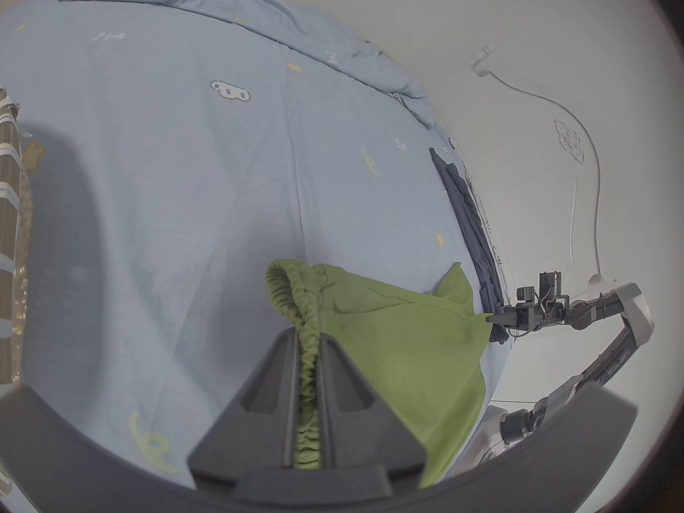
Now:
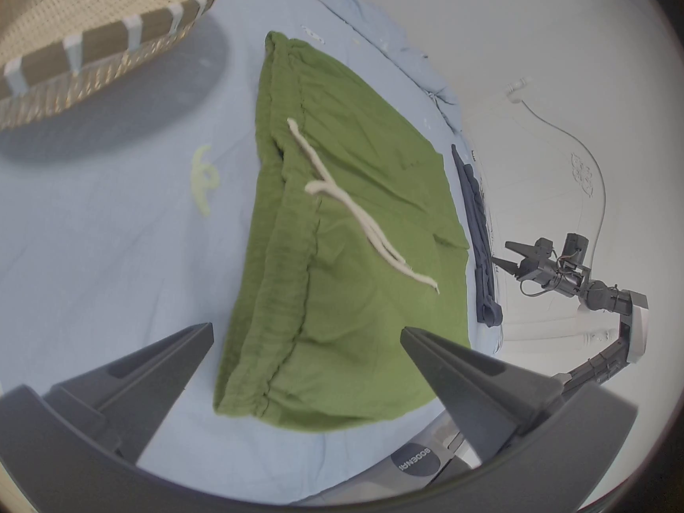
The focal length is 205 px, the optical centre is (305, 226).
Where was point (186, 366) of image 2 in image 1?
on the gripper
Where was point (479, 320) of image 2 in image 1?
[492, 340]
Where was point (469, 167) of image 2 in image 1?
[452, 167]
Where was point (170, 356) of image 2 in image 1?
on the gripper
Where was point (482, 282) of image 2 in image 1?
[489, 301]
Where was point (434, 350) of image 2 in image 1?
on the gripper
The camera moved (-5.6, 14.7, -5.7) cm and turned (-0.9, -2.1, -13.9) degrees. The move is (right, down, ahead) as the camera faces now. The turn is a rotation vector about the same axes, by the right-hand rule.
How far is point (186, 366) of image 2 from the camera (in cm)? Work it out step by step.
Match in image 1: it moves with the camera, so can't triangulate
Depth ≈ 6.7 cm
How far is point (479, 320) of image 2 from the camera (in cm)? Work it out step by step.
Match in image 1: (492, 340)
Lens distortion: too large to triangulate
Depth ≈ 42.0 cm
